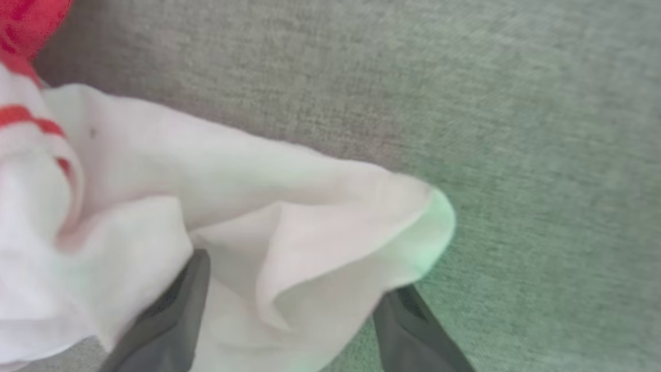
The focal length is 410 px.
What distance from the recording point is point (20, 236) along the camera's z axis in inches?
2.26

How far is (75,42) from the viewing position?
94mm

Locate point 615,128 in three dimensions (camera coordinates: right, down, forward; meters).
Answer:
(0.063, -0.013, 0.098)

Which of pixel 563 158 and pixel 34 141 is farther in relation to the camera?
pixel 563 158

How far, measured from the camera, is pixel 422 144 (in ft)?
0.324

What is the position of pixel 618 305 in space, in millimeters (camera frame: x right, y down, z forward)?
(71, 30, 107)

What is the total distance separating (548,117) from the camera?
0.097 m

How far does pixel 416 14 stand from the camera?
9.2 cm

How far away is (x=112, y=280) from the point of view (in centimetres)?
7.2

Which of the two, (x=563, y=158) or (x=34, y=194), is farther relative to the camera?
(x=563, y=158)

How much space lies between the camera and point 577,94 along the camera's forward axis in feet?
0.316

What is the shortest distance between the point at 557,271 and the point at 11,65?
12.4 cm

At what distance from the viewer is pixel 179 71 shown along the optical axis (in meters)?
0.095

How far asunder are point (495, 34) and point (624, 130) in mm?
37

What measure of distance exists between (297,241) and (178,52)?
0.173 feet

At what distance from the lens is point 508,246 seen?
10.4 cm

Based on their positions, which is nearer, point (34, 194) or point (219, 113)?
point (34, 194)

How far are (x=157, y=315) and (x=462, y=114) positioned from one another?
7.9cm

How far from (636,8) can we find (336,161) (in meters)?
0.071

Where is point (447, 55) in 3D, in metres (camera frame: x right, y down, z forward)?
(0.026, -0.029, 0.094)

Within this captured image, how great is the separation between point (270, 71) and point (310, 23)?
0.046 feet
